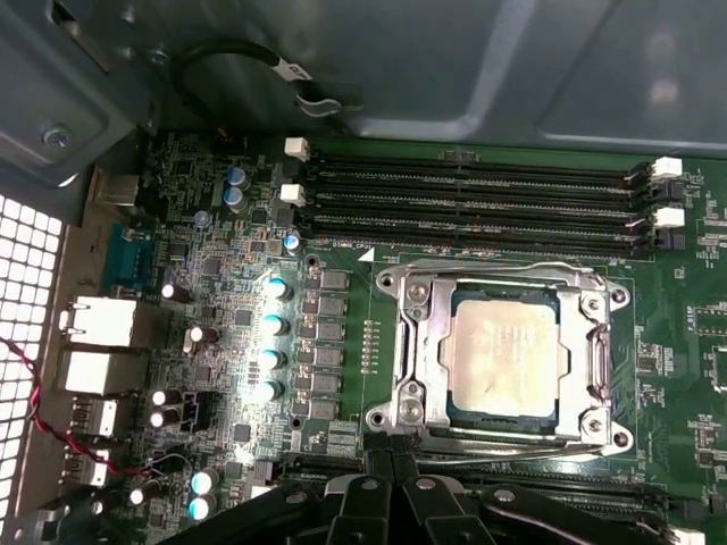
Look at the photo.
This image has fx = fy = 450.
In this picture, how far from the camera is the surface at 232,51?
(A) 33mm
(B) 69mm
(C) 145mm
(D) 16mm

C

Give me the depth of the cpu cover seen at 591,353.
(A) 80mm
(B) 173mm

B

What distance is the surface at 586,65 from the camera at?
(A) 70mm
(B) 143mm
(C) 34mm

B

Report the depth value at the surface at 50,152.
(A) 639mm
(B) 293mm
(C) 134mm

C

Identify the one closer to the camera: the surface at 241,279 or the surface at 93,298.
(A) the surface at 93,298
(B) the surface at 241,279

A

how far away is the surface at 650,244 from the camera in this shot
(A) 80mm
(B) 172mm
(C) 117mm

B

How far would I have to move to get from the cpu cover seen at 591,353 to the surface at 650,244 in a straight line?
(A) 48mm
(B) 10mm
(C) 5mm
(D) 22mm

A

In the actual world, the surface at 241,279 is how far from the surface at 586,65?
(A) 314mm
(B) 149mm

B

